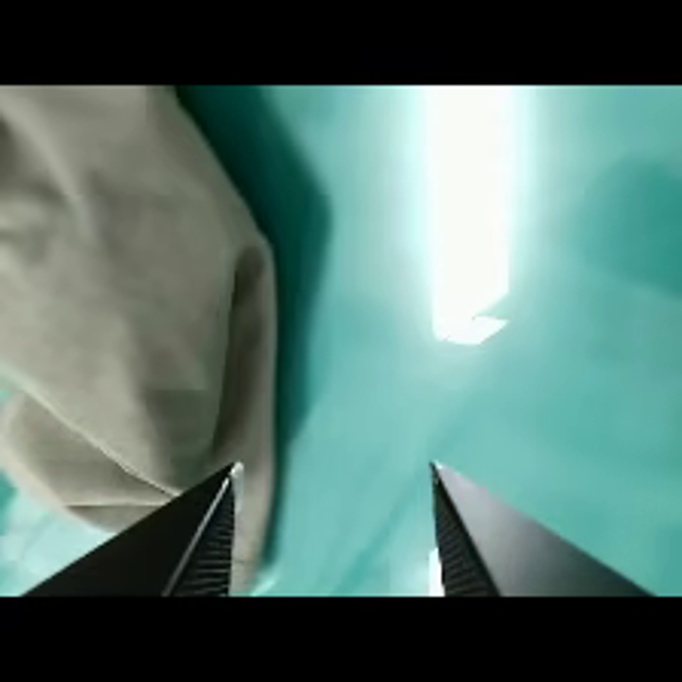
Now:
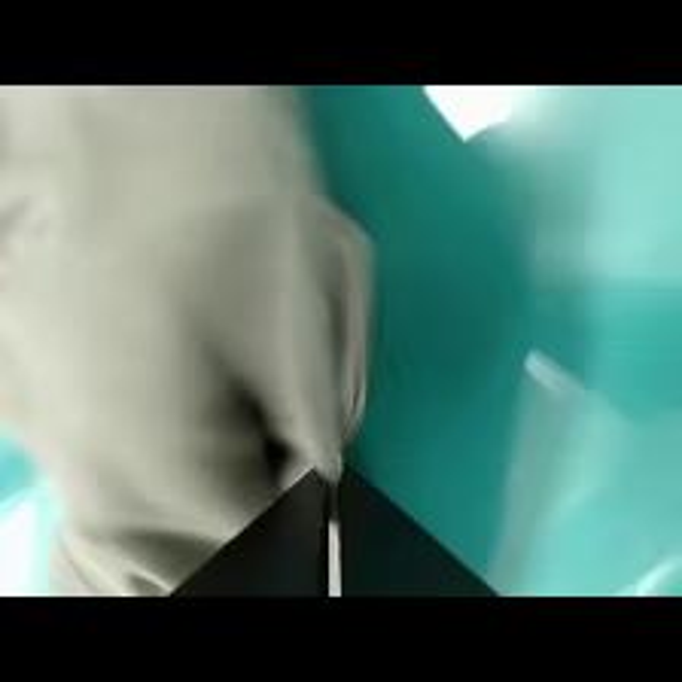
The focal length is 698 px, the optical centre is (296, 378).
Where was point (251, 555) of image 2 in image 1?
on the gripper
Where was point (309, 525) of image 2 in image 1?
on the gripper
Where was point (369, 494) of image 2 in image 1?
on the gripper
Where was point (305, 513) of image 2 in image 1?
on the gripper
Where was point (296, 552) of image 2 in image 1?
on the gripper
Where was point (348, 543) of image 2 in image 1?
on the gripper
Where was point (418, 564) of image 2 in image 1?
on the gripper
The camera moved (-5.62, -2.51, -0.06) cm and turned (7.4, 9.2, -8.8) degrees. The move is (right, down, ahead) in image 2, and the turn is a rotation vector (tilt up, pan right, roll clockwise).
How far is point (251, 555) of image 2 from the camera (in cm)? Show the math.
In image 1: it moves with the camera, so can't triangulate
Estimated depth ≈ 11.7 cm
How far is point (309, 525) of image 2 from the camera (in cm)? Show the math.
In image 1: it moves with the camera, so can't triangulate
Estimated depth ≈ 13.0 cm
